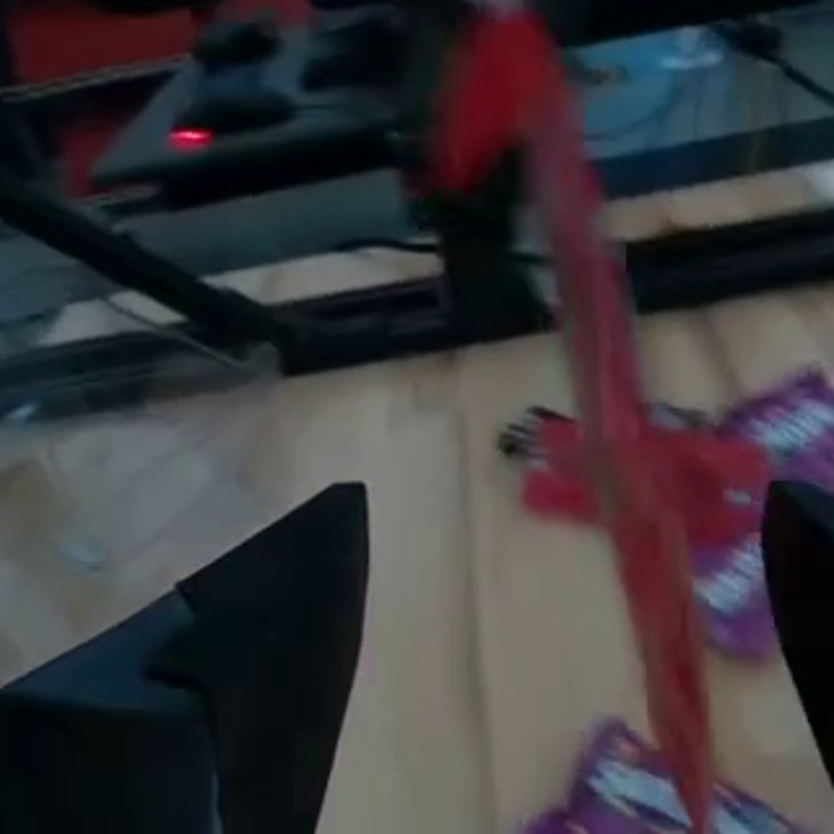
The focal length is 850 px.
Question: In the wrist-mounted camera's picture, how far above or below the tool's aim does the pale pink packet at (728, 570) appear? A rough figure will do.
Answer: Moving 0.15 metres down aligns it.

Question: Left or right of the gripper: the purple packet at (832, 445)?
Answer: Right, I think.

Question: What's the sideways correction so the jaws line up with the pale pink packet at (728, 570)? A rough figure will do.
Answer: Probably 0.10 metres right.

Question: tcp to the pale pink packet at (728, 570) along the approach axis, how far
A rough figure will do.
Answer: 0.21 metres along the approach axis.

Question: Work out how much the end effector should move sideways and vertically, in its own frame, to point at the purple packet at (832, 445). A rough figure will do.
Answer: Shift 0.16 metres right and 0.12 metres down.

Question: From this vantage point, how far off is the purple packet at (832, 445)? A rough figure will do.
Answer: Roughly 0.41 metres.

